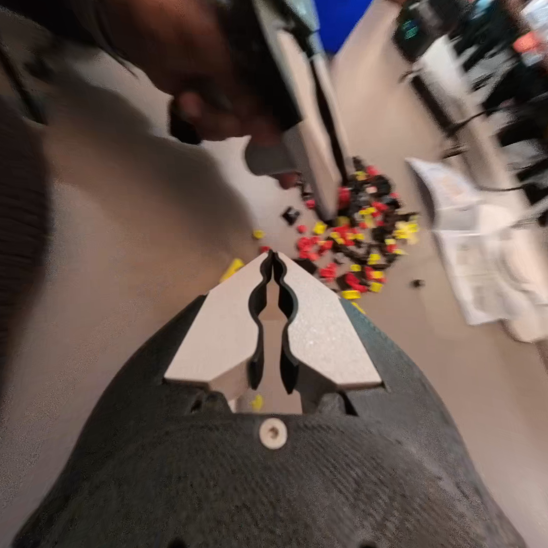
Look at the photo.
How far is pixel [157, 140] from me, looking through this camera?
approximately 21.1 centimetres
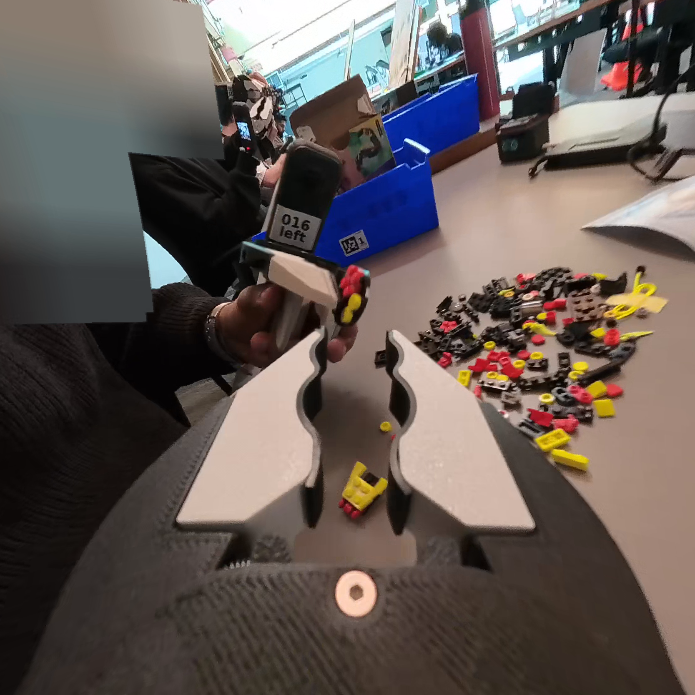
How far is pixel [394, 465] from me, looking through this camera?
approximately 7.4 centimetres
